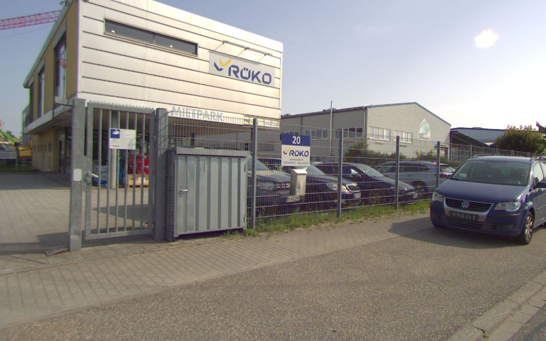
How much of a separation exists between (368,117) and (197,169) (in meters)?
33.0

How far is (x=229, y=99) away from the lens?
17.5m

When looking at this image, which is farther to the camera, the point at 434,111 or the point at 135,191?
the point at 434,111

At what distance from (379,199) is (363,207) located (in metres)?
1.33

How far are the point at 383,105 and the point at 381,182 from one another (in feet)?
102

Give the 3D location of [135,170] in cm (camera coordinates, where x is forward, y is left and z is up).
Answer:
(552, 215, 0)

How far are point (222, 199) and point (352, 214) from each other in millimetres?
3808

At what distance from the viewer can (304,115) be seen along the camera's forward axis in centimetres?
4370

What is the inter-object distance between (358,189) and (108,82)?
1079 cm

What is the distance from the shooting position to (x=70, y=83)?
1449cm

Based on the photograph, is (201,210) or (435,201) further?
(435,201)

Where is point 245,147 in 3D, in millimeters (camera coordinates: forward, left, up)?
(6418, 498, 407)

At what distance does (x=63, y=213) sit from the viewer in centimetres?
848

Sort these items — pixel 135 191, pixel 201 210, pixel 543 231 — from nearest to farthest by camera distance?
1. pixel 135 191
2. pixel 201 210
3. pixel 543 231

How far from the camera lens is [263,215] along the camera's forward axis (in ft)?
23.5

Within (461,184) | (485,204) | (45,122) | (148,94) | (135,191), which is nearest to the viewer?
(135,191)

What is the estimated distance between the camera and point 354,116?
124 ft

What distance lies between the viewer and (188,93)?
16.1 m

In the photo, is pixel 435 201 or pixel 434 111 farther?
pixel 434 111

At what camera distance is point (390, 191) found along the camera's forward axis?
33.9 feet

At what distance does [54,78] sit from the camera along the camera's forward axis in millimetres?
18368

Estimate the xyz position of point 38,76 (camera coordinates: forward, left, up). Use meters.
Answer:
(24.23, 16.05, 6.21)

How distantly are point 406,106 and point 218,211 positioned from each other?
39.6 m
